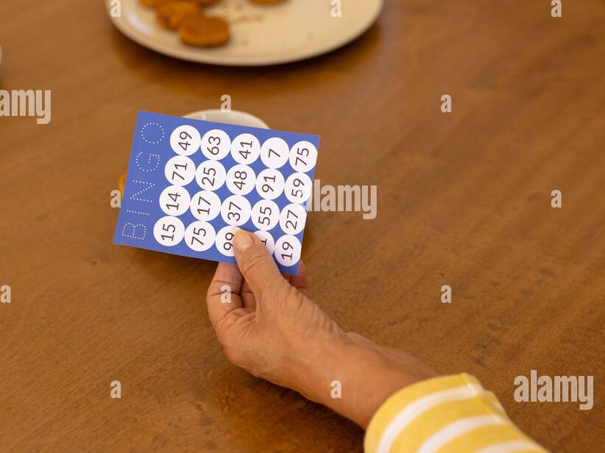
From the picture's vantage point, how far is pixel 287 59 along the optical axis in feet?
4.19

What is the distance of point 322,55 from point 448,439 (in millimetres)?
722

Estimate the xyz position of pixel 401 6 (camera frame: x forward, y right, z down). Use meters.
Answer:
(1.43, 0.15, -0.33)

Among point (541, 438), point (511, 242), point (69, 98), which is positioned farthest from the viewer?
point (69, 98)

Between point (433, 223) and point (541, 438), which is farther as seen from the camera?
point (433, 223)

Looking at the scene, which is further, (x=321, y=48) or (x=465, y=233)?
(x=321, y=48)

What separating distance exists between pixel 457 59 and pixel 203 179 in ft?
1.70

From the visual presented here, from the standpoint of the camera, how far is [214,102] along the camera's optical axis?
1.24 m

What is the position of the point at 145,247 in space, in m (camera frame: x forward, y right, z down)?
(0.94, -0.15, 0.02)

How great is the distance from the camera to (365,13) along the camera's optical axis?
138 centimetres

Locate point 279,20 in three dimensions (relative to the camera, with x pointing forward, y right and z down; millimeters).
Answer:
(1389, -33, -297)

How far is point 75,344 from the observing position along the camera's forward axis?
912 millimetres

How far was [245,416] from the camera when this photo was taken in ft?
2.77

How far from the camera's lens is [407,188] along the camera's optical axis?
1.09 m

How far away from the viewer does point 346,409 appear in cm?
81

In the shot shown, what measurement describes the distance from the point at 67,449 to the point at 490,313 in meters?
0.41

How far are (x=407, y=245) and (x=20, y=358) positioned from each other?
40 cm

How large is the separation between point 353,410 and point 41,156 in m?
0.55

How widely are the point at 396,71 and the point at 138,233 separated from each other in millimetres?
495

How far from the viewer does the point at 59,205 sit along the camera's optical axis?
1.07 meters

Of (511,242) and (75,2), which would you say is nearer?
(511,242)

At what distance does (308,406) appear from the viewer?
0.85 m

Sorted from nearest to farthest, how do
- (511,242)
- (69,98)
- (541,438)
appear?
(541,438)
(511,242)
(69,98)
